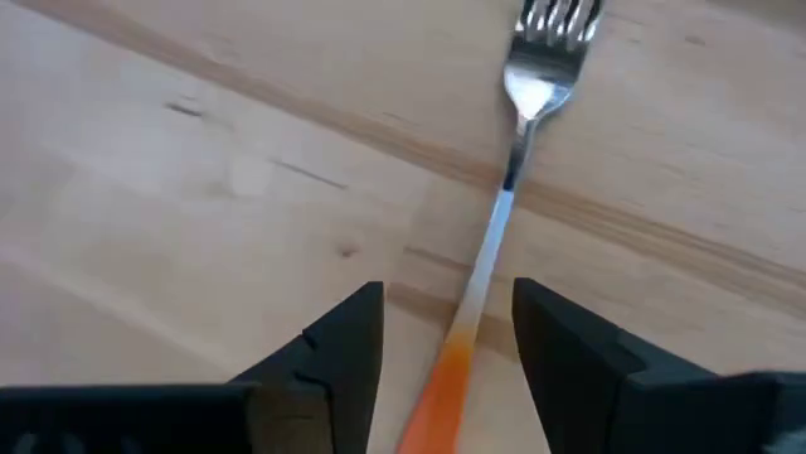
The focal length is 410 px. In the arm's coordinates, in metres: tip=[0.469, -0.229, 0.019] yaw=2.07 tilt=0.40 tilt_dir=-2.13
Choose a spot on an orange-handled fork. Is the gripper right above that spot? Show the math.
Orange-handled fork: pixel (498, 241)
Spot straight below the gripper: (456, 287)
Error right in the image ≈ 0.013 m
Error up in the image ≈ 0.015 m
Image right, in the arm's axes = (cos(yaw), sin(yaw)) = (cos(2.07), sin(2.07)) = (-0.479, 0.878)
Image up, in the arm's axes = (-sin(yaw), cos(yaw)) = (-0.878, -0.479)
Move = error right × image right + error up × image up = 0.013 × (-0.479, 0.878) + 0.015 × (-0.878, -0.479) = (-0.019, 0.004) m
Goal = tip + move = (0.469, -0.229) + (-0.019, 0.004) = (0.450, -0.225) m
Distance to move = √((-0.019)² + 0.004²) = 0.019 m
Lined up (within 0.02 m)? 0.019 < 0.02, so yes
